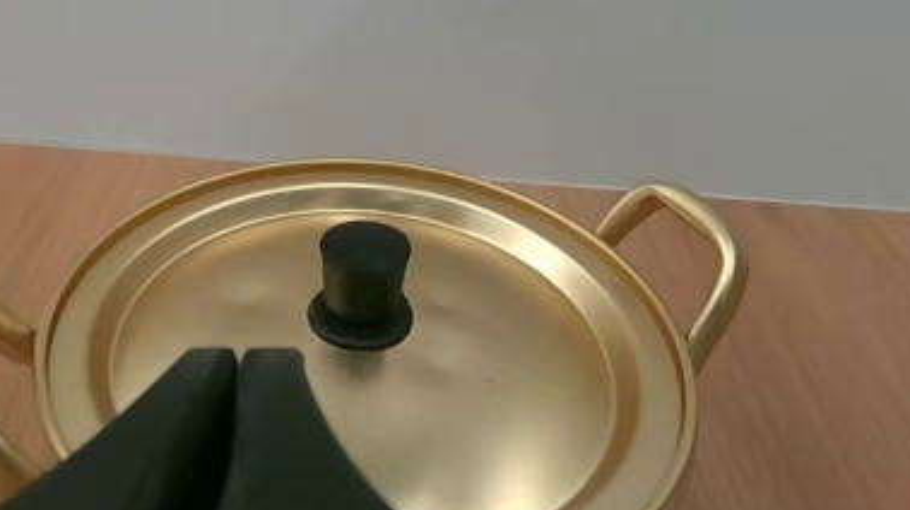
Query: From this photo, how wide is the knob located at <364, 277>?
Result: About 1.9 centimetres
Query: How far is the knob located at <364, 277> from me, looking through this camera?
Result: About 21.2 centimetres
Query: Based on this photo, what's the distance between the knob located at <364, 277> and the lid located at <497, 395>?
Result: About 3.9 centimetres
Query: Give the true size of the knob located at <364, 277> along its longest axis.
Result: About 3.0 centimetres
